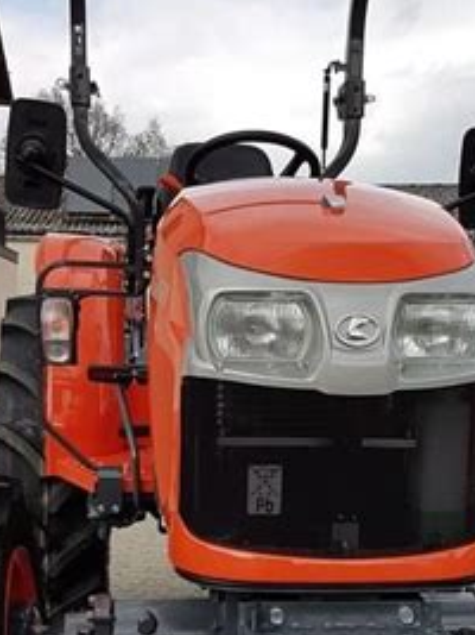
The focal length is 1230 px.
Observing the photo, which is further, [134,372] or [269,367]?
[134,372]

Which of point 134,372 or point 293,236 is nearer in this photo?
point 293,236

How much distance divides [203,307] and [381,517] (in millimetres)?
589

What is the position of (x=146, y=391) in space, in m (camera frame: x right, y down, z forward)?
(-0.27, 0.22, 3.74)

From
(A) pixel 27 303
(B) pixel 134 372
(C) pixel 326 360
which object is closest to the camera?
(C) pixel 326 360

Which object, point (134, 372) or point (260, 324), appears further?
point (134, 372)

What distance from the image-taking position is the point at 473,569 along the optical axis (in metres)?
2.65

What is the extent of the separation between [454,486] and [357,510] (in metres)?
0.23

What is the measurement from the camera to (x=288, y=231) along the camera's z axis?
8.55 ft

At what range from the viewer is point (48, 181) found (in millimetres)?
3367

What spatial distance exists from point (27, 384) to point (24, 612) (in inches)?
74.7

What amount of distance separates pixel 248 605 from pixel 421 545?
400 millimetres

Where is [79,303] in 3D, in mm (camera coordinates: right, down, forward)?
(-492, -41, 3922)

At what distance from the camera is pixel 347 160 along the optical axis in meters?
3.68

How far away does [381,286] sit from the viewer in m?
2.55

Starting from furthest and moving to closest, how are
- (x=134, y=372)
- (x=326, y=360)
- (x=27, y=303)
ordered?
(x=27, y=303), (x=134, y=372), (x=326, y=360)

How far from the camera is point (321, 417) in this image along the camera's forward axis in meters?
2.60

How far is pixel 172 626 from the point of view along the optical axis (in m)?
2.81

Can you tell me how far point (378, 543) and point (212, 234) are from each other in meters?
0.75

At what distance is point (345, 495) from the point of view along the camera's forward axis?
2.62 meters

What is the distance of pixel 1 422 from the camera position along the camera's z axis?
15.3 feet

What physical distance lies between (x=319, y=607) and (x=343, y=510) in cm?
22

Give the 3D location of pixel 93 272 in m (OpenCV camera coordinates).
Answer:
(-0.48, -0.15, 4.18)
